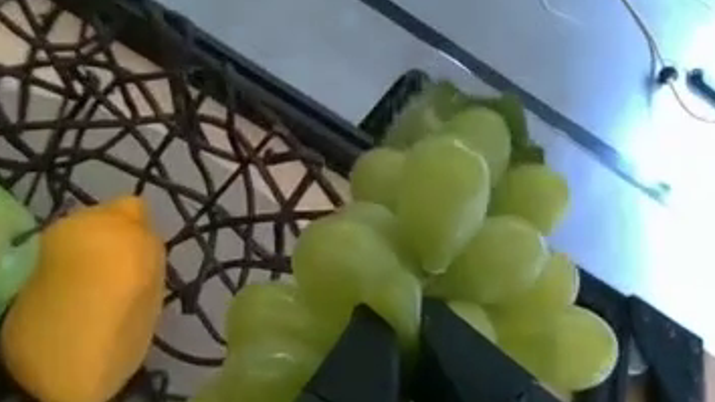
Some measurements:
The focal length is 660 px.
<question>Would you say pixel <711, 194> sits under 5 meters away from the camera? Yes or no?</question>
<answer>yes</answer>
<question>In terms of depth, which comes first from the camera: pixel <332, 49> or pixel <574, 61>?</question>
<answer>pixel <332, 49></answer>
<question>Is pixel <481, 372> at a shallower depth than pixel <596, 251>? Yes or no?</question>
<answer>yes</answer>
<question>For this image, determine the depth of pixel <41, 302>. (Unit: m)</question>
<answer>0.20</answer>
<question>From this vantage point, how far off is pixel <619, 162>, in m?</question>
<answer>1.95</answer>
